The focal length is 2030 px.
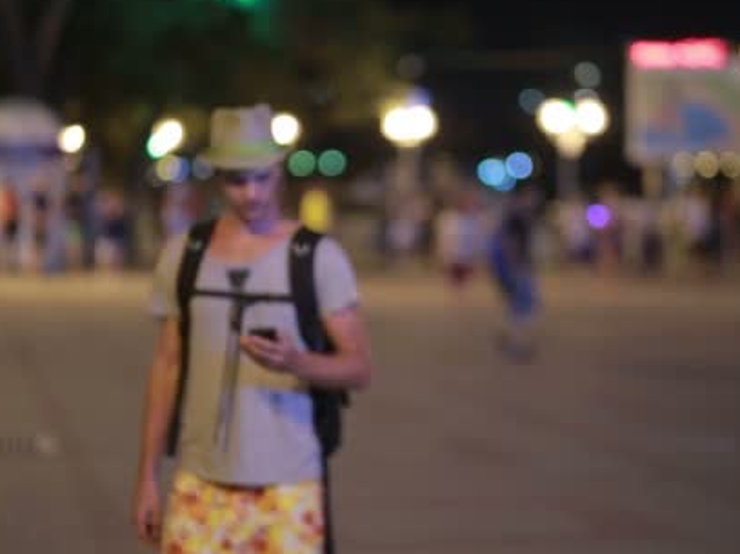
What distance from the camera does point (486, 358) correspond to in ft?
63.3

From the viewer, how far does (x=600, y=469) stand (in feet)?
37.9

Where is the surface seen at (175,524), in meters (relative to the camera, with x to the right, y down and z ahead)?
(-0.51, 0.65, 5.33)

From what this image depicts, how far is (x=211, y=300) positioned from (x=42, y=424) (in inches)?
335

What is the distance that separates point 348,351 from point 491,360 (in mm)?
13829

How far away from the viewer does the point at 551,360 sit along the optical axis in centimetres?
1913

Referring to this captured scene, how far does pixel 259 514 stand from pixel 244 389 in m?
0.33

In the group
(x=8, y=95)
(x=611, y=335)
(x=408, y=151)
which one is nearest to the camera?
(x=611, y=335)

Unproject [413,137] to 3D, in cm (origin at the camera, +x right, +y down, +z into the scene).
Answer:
(92, -296, 4283)

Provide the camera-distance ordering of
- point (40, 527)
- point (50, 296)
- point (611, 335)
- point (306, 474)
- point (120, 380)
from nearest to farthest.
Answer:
point (306, 474) < point (40, 527) < point (120, 380) < point (611, 335) < point (50, 296)

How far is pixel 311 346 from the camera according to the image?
5361 mm

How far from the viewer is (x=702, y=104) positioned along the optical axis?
43.0 metres

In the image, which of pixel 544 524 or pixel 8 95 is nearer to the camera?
pixel 544 524

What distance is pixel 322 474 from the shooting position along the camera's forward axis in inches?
211

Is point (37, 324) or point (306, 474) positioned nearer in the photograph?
point (306, 474)

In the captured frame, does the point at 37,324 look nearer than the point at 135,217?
Yes

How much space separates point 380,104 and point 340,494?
3799cm

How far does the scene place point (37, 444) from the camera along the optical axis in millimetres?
12575

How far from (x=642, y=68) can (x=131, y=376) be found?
27.2m

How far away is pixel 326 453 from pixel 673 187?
144 ft

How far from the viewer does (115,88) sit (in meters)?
41.6

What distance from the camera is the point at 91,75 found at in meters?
42.2

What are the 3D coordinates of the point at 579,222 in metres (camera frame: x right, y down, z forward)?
(4.75, -1.24, 45.93)
